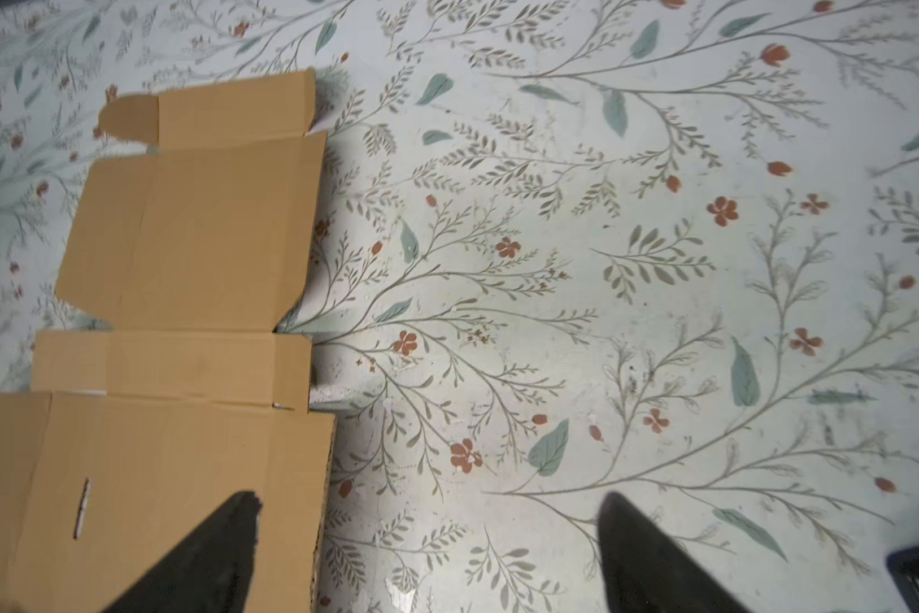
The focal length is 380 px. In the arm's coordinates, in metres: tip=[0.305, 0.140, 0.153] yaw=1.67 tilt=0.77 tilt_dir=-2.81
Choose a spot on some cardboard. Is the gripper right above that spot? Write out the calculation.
Cardboard: at (170, 260)
Spot straight below the gripper: (485, 457)
Offset right in the image: about -0.255 m
Offset up in the image: about 0.137 m
Image right, in the arm's axes = (cos(yaw), sin(yaw)) = (cos(1.67), sin(1.67)) = (-0.099, 0.995)
Image up, in the arm's axes = (-sin(yaw), cos(yaw)) = (-0.995, -0.099)
Move = offset right * image right + offset up * image up = -0.255 * (-0.099, 0.995) + 0.137 * (-0.995, -0.099) = (-0.111, -0.267) m
Goal = tip + move = (0.305, 0.140) + (-0.111, -0.267) = (0.194, -0.127) m
Distance to move = sqrt((-0.111)^2 + (-0.267)^2) = 0.289 m
Lined up (within 0.02 m)? 0.289 >= 0.02, so no
